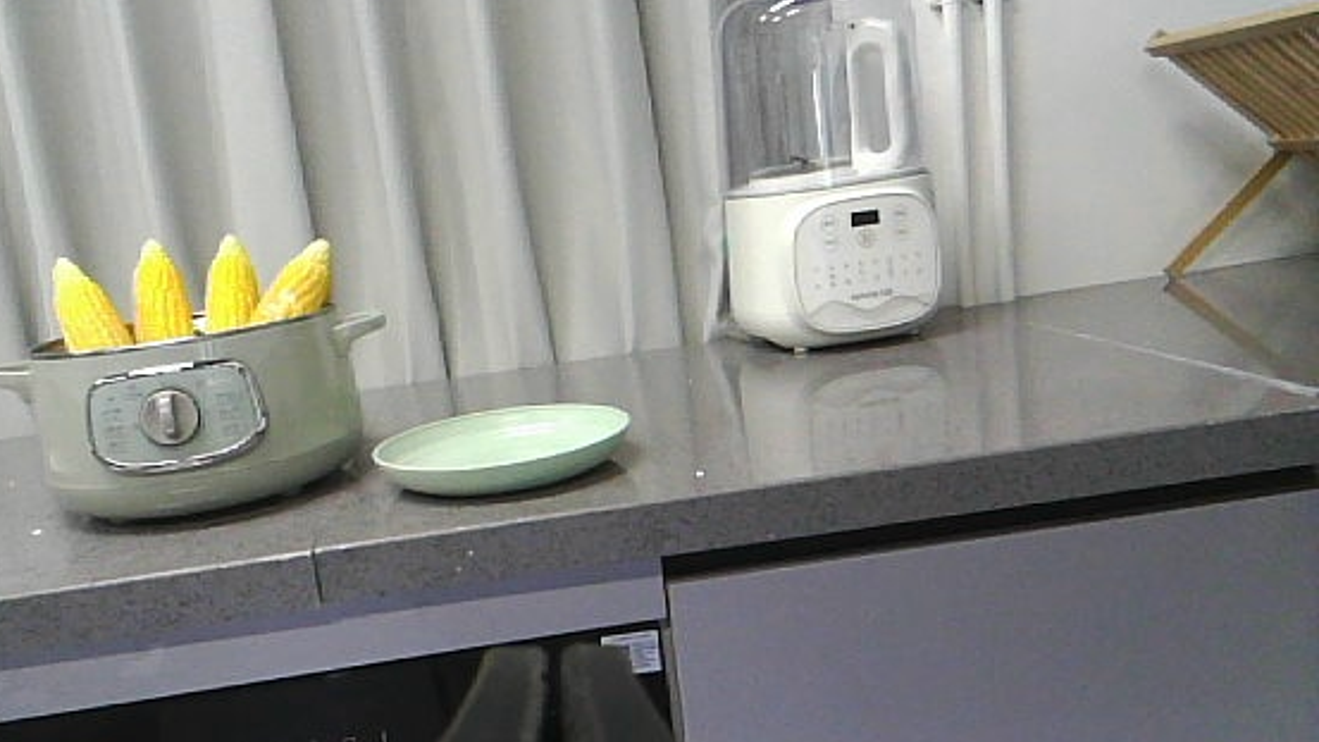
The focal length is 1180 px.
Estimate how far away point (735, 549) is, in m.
0.801
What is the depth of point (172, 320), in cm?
99.3
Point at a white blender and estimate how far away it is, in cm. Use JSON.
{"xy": [824, 168], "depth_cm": 120.5}
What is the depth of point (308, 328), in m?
0.891
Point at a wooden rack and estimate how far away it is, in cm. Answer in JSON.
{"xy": [1248, 70], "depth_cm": 121.6}
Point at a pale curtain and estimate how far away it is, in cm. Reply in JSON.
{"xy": [273, 96], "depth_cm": 130.0}
